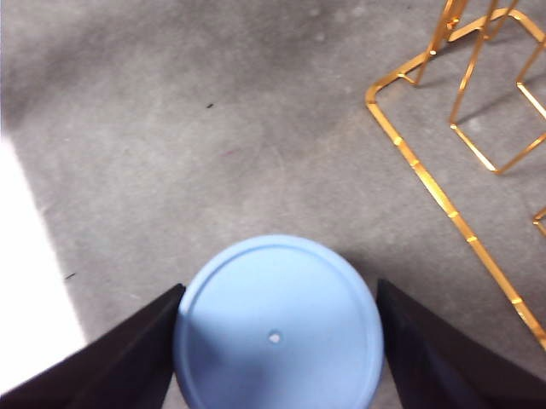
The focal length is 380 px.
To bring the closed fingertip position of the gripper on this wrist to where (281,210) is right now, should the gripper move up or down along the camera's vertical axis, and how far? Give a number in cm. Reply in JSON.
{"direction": "up", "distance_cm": 2.4}

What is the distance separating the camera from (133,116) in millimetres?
299

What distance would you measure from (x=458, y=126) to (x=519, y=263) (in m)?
0.10

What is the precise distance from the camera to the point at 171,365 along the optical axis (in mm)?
108

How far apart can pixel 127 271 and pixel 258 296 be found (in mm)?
193

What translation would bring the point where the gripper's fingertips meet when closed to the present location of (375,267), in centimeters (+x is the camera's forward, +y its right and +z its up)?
(12.1, 6.0, -1.1)

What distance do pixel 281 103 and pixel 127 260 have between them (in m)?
0.16

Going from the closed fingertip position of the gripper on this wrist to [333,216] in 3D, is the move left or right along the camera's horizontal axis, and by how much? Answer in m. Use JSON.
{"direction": "right", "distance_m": 0.035}

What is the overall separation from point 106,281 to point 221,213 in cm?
9.2

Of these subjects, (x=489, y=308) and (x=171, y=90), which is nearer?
(x=489, y=308)

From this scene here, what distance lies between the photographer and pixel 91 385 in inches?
2.81

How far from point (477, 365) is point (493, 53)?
263 millimetres

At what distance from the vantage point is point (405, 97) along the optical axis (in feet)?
0.89

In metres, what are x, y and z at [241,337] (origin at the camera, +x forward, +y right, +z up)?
(0.101, -0.010, -0.035)

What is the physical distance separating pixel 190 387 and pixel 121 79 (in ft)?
0.91

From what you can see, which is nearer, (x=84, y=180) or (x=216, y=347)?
(x=216, y=347)

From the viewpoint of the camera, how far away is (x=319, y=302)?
10.1cm

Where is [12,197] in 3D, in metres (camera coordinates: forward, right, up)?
(0.296, -0.205, 0.005)

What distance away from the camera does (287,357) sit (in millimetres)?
98

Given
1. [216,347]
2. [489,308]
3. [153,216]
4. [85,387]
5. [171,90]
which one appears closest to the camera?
[85,387]

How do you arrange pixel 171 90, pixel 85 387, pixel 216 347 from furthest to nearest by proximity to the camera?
pixel 171 90 → pixel 216 347 → pixel 85 387

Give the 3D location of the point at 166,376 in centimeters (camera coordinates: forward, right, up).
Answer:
(10.6, -3.1, -4.7)

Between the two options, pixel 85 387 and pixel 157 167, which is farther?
pixel 157 167

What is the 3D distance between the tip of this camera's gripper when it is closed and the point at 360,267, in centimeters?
13.2

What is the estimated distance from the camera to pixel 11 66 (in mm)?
331

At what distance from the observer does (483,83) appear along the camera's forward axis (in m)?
0.27

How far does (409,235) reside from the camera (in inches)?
9.69
